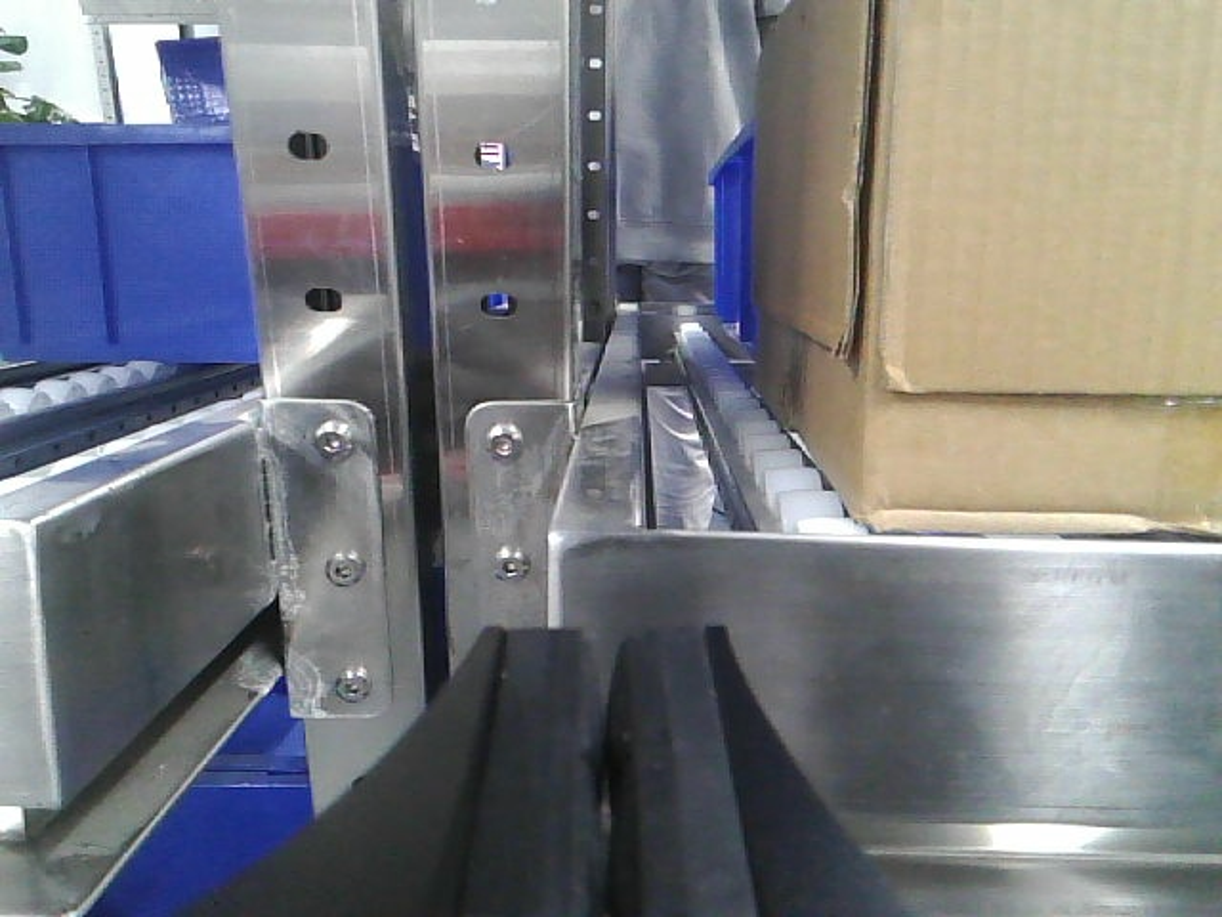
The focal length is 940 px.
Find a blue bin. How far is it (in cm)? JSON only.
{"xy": [121, 214], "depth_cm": 70.0}
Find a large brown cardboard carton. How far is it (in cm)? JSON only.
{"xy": [990, 172], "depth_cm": 25.8}
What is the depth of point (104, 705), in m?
0.25
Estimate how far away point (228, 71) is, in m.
0.30
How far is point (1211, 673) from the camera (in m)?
0.21
